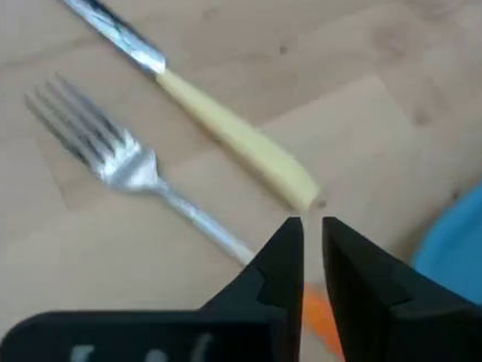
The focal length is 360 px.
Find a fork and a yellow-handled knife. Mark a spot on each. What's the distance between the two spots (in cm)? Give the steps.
Fork: at (108, 154), depth ~ 17.5 cm
Yellow-handled knife: at (223, 132), depth ~ 19.3 cm
Offset across the image ~ 5.5 cm
Depth offset = 19.3 - 17.5 = 1.8 cm
Total distance = sqrt(offset across the image**2 + depth offset**2) = sqrt(5.5**2 + 1.8**2) = 5.8 cm
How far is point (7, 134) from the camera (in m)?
0.170
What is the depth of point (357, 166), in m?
0.204
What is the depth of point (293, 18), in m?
0.230
